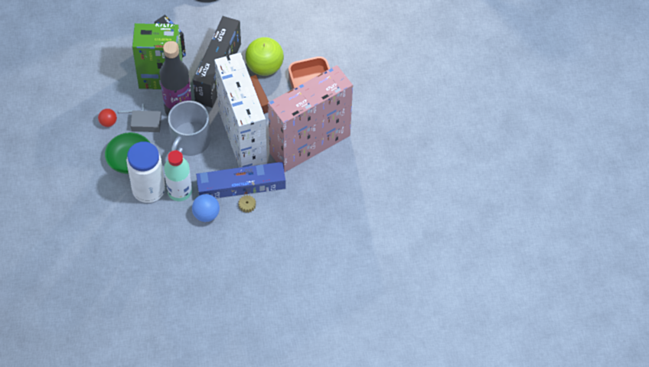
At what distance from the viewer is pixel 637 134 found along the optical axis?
342.7 centimetres

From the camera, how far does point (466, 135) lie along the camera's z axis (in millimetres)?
3420

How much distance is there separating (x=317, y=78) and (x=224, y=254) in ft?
1.336

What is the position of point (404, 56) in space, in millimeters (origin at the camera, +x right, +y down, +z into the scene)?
(175, -279, 3518)

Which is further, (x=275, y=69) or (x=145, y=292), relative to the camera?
(x=275, y=69)

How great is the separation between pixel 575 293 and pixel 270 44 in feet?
2.739

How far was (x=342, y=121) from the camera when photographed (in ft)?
10.955

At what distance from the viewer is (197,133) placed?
3315 mm

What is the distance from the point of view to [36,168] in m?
3.364

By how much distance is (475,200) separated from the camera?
334.2 centimetres

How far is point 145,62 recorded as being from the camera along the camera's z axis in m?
3.374

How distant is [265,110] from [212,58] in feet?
0.519

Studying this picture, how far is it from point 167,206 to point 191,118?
0.207 meters

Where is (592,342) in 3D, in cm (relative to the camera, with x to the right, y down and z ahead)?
(53.3, 31.7, 318.7)

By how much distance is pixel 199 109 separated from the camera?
3.367m
